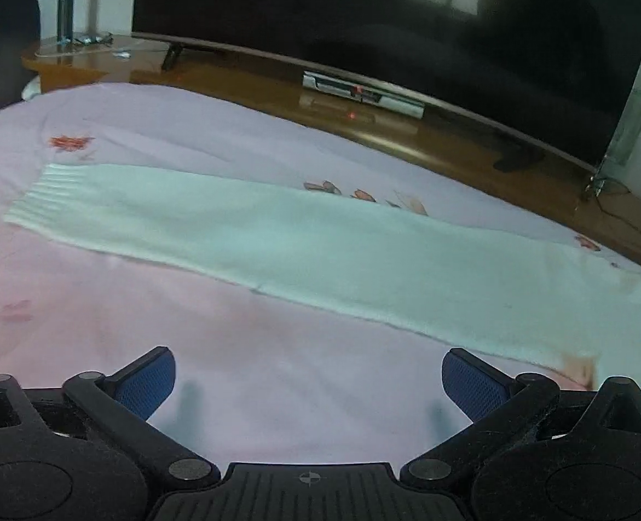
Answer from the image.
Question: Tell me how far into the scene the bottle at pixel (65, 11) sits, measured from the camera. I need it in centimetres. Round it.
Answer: Around 102cm

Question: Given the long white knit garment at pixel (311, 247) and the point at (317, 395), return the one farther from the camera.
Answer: The long white knit garment at pixel (311, 247)

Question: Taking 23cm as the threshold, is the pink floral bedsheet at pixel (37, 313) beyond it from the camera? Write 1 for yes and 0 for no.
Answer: 0

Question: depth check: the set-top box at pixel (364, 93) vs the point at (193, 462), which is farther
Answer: The set-top box at pixel (364, 93)

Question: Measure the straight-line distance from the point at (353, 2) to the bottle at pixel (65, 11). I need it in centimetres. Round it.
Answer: Around 105cm

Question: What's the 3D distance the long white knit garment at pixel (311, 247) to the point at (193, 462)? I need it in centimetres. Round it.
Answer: Around 19cm

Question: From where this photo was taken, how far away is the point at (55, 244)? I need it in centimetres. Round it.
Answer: Around 19cm

